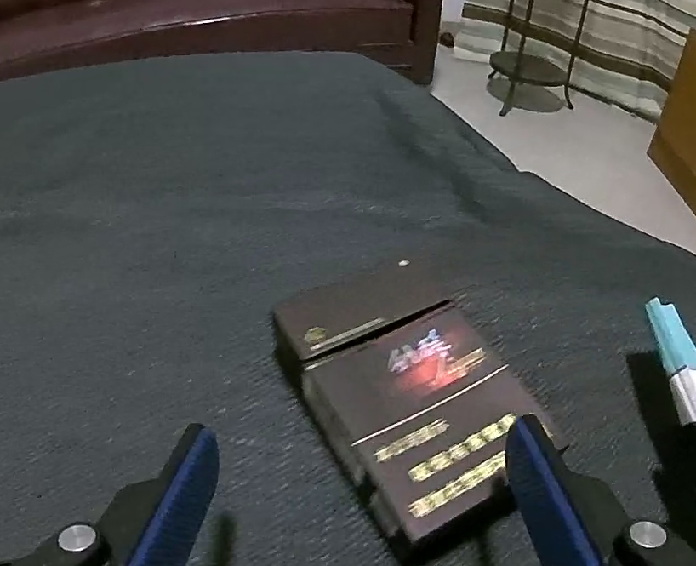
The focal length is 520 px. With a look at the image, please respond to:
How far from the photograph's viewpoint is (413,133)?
12.66 inches

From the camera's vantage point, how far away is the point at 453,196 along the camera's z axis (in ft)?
0.890

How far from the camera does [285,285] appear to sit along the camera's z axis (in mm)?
199

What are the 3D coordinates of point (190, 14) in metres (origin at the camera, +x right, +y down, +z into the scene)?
(-0.440, -0.746, 1.272)

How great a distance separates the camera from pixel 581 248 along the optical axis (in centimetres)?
23.1

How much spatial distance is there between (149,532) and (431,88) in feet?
5.747

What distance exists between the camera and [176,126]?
30.6 cm

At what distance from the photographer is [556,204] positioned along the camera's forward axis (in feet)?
0.915

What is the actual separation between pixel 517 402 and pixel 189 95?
11.94 inches

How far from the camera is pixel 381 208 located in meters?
0.244

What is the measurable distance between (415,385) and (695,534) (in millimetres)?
108

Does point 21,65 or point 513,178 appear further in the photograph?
point 21,65

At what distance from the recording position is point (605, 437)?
0.155 metres

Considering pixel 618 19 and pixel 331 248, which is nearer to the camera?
pixel 331 248

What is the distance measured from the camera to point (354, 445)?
0.435 feet

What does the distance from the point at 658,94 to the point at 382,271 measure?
1.886 metres

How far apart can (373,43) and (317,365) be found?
4.860 feet

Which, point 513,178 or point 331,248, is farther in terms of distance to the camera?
point 513,178

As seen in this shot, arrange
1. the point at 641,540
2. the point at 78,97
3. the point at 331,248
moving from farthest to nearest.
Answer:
the point at 78,97
the point at 331,248
the point at 641,540

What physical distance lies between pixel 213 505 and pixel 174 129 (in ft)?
0.792

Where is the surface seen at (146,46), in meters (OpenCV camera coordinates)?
(-0.549, -0.647, 1.250)

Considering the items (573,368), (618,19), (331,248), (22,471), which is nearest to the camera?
(22,471)

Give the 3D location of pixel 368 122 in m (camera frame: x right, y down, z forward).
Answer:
(0.013, -0.104, 0.327)
